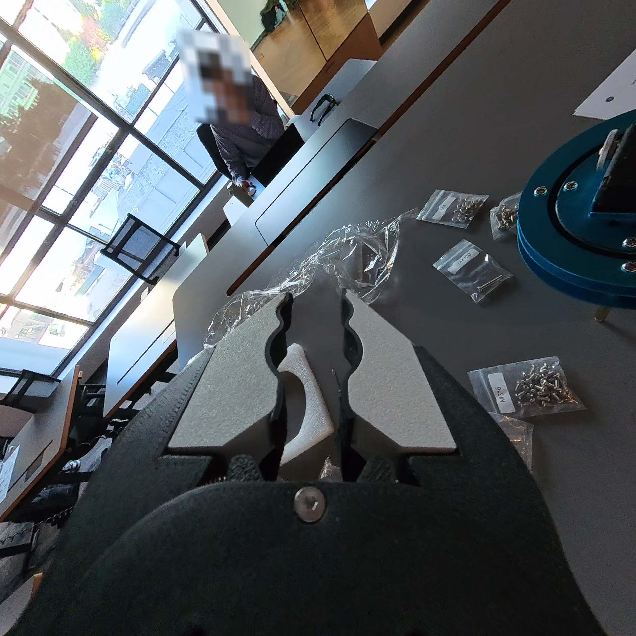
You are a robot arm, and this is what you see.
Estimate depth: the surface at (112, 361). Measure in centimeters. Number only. 202.5
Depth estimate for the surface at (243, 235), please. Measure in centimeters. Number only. 54.2
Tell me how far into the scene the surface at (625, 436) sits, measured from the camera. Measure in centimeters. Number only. 16.8
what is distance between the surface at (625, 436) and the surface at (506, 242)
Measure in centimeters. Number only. 16.7
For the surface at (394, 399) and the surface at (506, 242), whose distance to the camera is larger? surface at (506, 242)
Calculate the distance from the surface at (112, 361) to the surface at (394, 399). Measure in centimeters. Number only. 253.0
